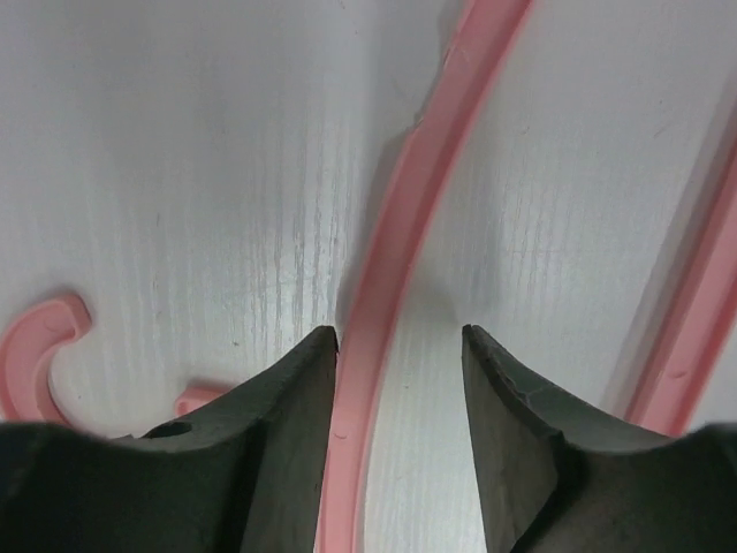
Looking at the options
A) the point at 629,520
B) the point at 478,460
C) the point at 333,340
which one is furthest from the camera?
the point at 333,340

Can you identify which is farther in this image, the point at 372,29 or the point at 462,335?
the point at 462,335

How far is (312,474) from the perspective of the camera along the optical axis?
113 millimetres

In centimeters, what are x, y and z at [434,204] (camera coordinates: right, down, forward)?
(1.9, -2.1, 14.4)

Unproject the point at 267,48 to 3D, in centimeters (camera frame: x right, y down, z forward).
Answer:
(-2.7, -6.1, 13.5)

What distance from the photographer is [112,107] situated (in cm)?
14.5

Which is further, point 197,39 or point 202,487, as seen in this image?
point 197,39

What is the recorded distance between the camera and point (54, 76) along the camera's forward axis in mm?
143

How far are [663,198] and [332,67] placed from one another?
0.329 feet

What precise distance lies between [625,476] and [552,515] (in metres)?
0.020

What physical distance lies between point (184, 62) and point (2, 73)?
52 mm

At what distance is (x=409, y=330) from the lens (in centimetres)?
15.9

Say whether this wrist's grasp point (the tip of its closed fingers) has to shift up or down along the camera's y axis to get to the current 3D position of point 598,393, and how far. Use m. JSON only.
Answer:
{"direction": "down", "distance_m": 0.022}

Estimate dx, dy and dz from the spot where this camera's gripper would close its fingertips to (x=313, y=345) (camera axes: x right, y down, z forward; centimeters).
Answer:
(-2.2, 0.0, -2.4)

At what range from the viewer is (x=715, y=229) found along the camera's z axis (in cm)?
13.8

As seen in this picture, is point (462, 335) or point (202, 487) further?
point (462, 335)

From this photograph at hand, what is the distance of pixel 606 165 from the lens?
13.5cm

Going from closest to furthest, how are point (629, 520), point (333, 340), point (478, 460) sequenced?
1. point (629, 520)
2. point (478, 460)
3. point (333, 340)

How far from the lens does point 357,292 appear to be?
0.510 feet

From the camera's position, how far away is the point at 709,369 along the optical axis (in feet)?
0.503

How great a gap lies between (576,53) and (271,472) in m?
0.123

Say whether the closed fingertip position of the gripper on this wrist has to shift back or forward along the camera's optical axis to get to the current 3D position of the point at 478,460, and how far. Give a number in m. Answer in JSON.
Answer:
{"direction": "back", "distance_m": 0.029}

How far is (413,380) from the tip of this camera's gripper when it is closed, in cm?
2.5

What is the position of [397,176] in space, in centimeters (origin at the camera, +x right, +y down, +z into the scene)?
(0.9, -2.8, 14.1)

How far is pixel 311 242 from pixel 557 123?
0.257 ft

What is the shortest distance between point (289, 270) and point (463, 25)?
0.278ft

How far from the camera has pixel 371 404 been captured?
16.8cm
